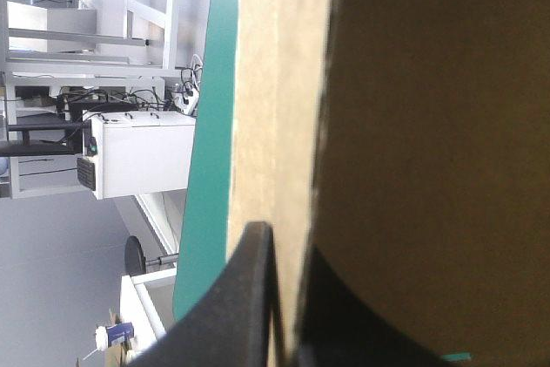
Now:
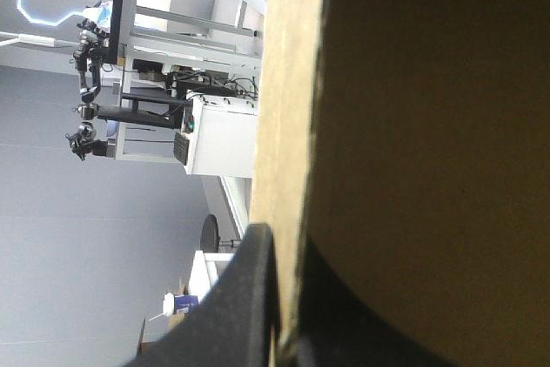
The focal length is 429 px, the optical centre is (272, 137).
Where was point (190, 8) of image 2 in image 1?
[70, 24]
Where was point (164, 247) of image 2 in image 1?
[85, 280]
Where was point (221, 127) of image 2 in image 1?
[127, 144]
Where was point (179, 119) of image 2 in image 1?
[79, 143]
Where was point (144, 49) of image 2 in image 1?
[25, 74]
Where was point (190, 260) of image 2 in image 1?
[116, 286]
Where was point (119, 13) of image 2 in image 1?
out of view
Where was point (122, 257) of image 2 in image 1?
[39, 302]
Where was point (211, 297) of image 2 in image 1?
on the gripper
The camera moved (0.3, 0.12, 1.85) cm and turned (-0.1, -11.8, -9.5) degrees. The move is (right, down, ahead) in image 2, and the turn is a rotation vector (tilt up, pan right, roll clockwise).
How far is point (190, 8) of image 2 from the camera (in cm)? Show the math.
Match in image 1: (70, 24)
Lens distortion: small
With the camera's turn undone = (70, 24) rotated by (0.1, 11.8, 9.5) degrees = (189, 8)
Parallax in x = 189 - 190 = -1 px, too small to triangulate
Estimated depth: about 403.2 cm
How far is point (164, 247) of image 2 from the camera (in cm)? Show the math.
Match in image 1: (85, 280)
Lens distortion: small
With the camera's turn undone = (85, 280) rotated by (0.1, 11.8, 9.5) degrees = (163, 246)
Parallax in x = 163 - 164 = -1 px, too small to triangulate
Estimated depth: about 303.8 cm
